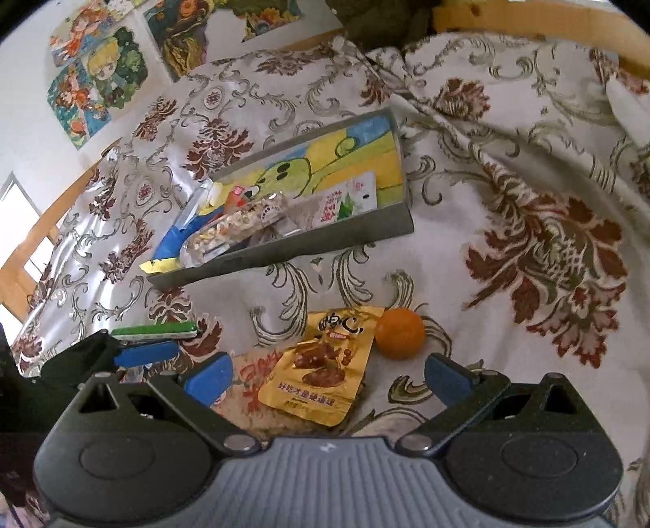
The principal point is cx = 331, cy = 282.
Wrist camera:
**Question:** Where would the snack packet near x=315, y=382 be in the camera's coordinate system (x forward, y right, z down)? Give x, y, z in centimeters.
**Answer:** (19.2, -0.9, 6.6)

